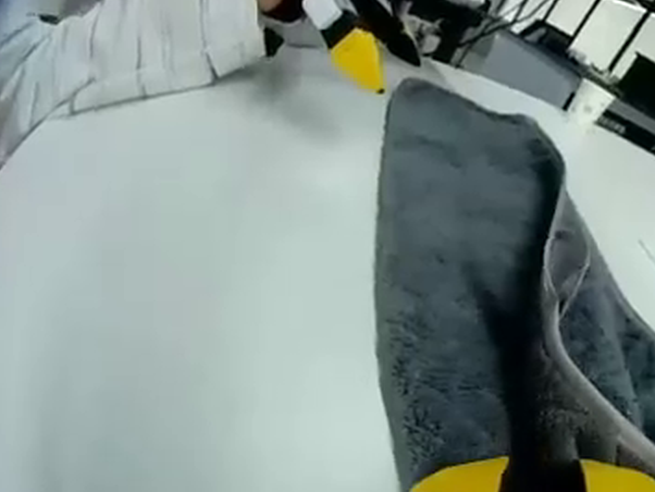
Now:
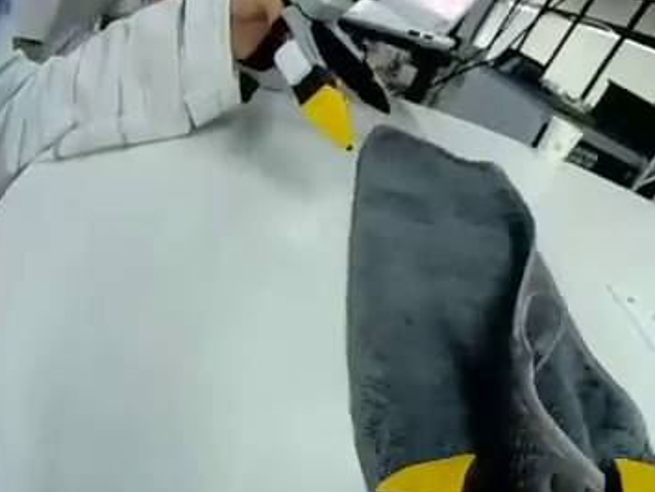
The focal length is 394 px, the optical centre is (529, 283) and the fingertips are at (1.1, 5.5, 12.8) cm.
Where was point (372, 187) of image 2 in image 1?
[403, 133]
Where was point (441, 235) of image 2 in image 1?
[472, 181]
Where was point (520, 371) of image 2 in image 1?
[546, 316]
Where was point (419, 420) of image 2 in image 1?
[450, 359]
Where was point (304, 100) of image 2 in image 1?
[333, 45]
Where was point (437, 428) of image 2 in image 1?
[468, 369]
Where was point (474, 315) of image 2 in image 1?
[508, 258]
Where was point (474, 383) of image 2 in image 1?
[503, 330]
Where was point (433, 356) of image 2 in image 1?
[468, 295]
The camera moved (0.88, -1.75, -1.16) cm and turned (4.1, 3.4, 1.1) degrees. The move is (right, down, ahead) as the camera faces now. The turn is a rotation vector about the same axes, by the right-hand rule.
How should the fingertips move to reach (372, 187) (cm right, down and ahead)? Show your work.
Same point in image 1: (403, 133)
Lens distortion: too large to triangulate
Estimated depth ~ 30.1 cm
Right of the camera ~ -13.0 cm
Down from the camera ~ -8.0 cm
Offset = (right, down, depth) - fingertips = (-13.0, -8.0, 30.1) - (1.1, 5.5, 12.8) = (-14.1, -13.5, 17.3) cm
Between the fingers? no
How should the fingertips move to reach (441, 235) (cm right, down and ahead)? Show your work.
Same point in image 1: (472, 181)
Lens distortion: too large to triangulate
Estimated depth ~ 29.4 cm
Right of the camera ~ -6.8 cm
Down from the camera ~ -3.7 cm
Offset = (right, down, depth) - fingertips = (-6.8, -3.7, 29.4) - (1.1, 5.5, 12.8) = (-7.9, -9.2, 16.6) cm
Between the fingers? no
